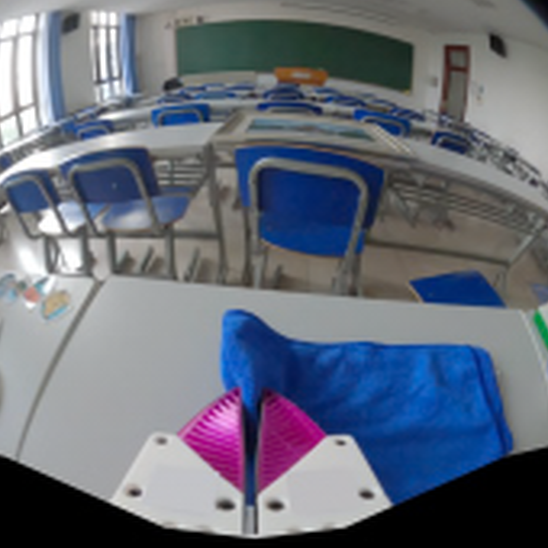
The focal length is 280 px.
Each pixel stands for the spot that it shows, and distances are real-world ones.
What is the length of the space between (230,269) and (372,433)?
4.486 feet

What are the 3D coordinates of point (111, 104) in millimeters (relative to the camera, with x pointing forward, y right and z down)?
(3474, -2650, -2883)

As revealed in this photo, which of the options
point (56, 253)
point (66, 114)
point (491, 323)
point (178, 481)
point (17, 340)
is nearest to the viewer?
point (178, 481)

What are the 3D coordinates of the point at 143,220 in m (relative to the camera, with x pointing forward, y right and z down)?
(1.014, -0.509, -0.214)

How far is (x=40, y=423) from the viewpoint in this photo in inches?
6.29

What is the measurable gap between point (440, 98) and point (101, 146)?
22.967ft

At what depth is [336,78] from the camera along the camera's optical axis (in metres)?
5.091

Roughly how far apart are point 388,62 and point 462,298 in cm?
659.1

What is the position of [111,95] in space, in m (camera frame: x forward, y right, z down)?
(4.712, -3.680, -4.243)

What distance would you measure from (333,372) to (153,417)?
152 mm

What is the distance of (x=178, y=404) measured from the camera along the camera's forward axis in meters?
0.205

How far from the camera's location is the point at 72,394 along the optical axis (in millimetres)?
192

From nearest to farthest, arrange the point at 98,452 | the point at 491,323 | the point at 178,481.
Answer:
the point at 178,481 → the point at 98,452 → the point at 491,323

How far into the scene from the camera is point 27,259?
1553mm

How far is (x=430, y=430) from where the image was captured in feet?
0.558

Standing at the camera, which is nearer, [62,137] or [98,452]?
[98,452]

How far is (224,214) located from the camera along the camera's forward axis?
1938 millimetres

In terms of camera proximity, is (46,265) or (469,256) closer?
(46,265)

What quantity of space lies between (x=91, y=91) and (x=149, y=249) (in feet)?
17.065

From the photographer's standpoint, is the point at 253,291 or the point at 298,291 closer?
the point at 253,291

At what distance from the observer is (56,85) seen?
262.1 cm

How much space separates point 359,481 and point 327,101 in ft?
8.730

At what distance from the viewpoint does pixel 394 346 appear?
23.8 cm
